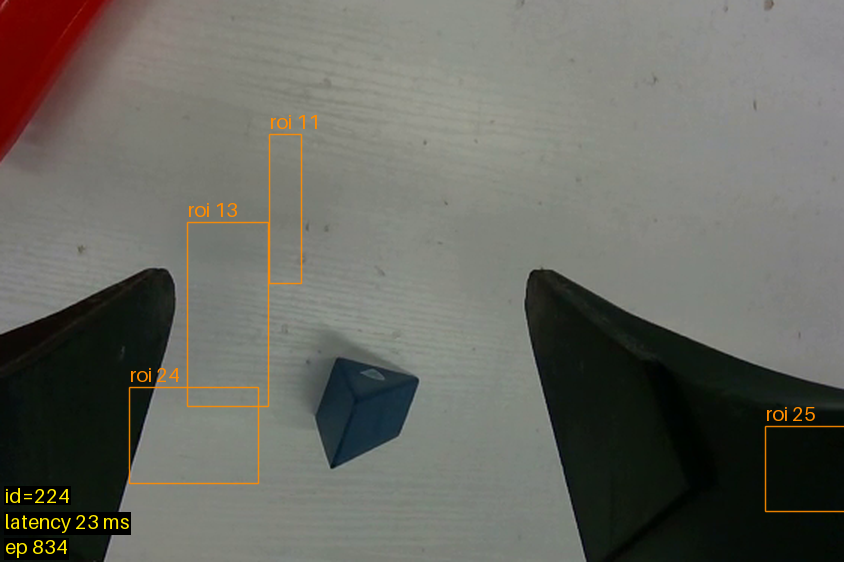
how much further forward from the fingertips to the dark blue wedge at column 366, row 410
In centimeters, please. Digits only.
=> 1.3
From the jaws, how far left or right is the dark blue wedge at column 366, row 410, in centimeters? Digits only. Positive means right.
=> 0.5
